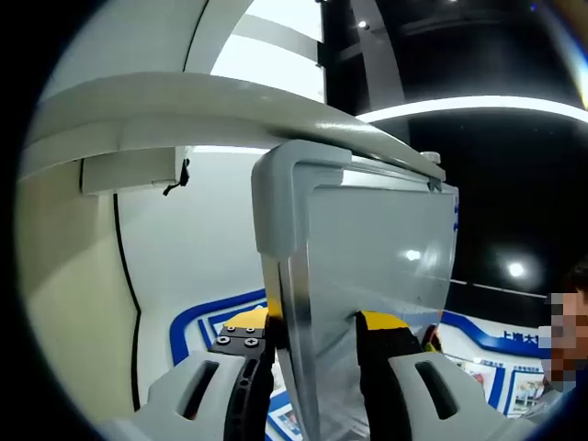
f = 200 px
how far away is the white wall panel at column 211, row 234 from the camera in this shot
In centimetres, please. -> The white wall panel at column 211, row 234 sits about 128.0 centimetres away.
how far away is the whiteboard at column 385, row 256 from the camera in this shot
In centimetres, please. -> The whiteboard at column 385, row 256 sits about 15.3 centimetres away.
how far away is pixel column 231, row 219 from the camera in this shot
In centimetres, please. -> Pixel column 231, row 219 sits about 137.5 centimetres away.
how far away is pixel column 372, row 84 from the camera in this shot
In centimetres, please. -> Pixel column 372, row 84 sits about 180.0 centimetres away.
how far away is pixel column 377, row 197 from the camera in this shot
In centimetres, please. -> Pixel column 377, row 197 sits about 14.0 centimetres away.
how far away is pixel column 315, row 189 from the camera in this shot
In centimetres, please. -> Pixel column 315, row 189 sits about 9.7 centimetres away.
